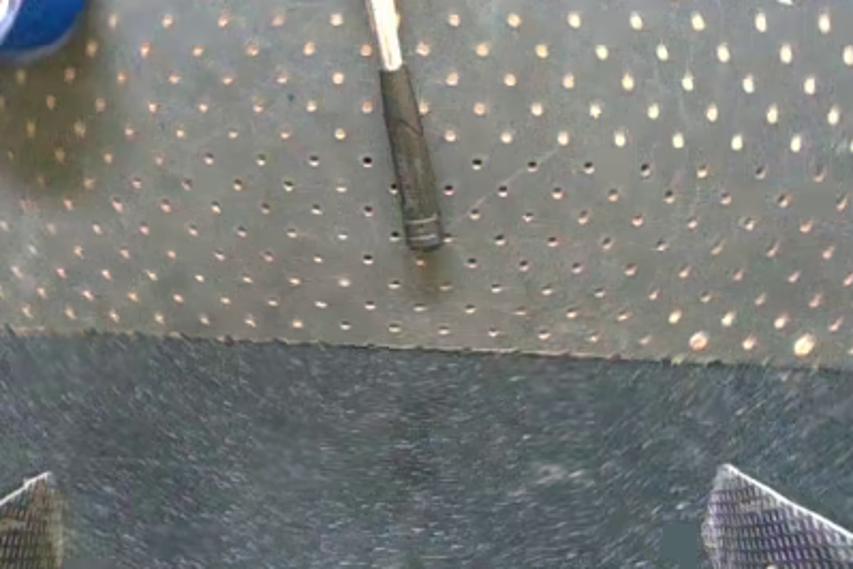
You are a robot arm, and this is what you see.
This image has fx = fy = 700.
Input: The pegboard located at [738, 63] — how much sideways and how much up or down to line up? Round it.
Output: right: 14 cm, up: 1 cm
Input: Compute the distance along the gripper's forward axis from the finger tips to the pegboard located at [738, 63]. Round it.
Output: 23 cm
